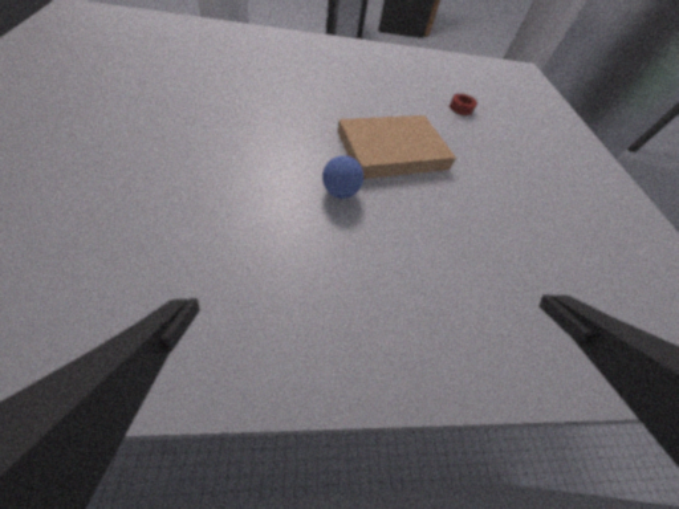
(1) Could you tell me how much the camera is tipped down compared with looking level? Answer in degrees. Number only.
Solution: 55
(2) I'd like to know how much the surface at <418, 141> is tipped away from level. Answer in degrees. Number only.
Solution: 0
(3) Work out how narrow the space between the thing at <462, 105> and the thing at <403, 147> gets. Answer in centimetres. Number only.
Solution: 11
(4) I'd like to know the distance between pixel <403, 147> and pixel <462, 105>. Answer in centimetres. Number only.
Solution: 22
